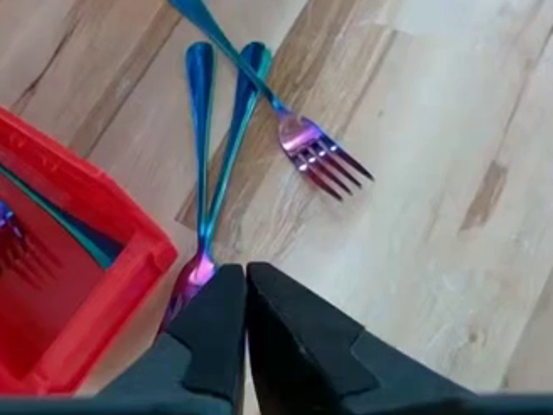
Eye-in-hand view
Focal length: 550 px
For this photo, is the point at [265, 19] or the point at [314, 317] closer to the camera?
point at [314, 317]
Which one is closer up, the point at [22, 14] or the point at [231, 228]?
point at [231, 228]
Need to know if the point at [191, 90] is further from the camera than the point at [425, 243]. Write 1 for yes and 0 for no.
1
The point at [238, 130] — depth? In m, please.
0.317
